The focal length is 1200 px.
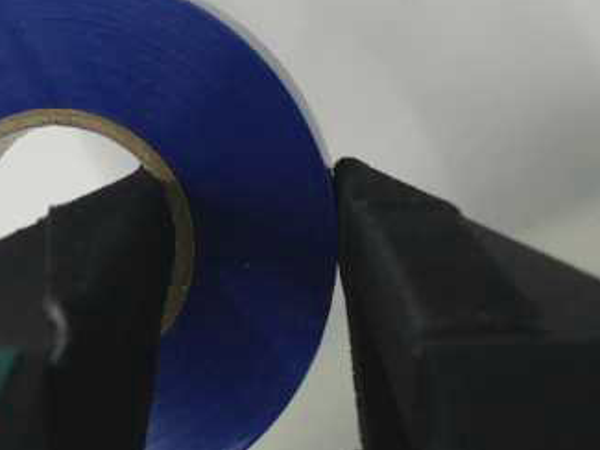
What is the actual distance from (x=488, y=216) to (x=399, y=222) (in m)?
0.12

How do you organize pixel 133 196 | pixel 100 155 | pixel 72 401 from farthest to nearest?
pixel 100 155 → pixel 133 196 → pixel 72 401

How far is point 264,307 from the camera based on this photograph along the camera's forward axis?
0.486 ft

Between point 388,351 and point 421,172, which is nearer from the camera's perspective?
point 388,351

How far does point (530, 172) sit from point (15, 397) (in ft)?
0.56

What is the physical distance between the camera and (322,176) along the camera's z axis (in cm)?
14.5

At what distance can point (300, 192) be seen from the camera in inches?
5.72

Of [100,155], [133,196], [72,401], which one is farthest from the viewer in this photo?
[100,155]

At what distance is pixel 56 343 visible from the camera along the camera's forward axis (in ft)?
0.31

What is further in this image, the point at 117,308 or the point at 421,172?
the point at 421,172

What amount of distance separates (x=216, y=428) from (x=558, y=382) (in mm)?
75

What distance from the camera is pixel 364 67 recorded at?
23.7cm

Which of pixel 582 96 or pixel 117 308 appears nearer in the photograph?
pixel 117 308

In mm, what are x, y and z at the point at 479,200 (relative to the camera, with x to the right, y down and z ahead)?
(36, -5, 240)

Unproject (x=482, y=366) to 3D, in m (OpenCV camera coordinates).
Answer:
(0.013, 0.010, 0.087)

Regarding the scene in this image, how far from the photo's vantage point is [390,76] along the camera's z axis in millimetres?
237

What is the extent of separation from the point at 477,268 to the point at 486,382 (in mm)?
25

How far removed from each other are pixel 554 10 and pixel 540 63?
1.1cm

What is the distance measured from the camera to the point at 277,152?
0.14 meters

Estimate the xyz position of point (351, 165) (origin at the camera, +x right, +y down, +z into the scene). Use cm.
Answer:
(0.6, -0.7, 14.7)

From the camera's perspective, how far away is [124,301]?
121 millimetres

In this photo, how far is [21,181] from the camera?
0.738 ft

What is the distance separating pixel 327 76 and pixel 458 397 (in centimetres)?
15.7
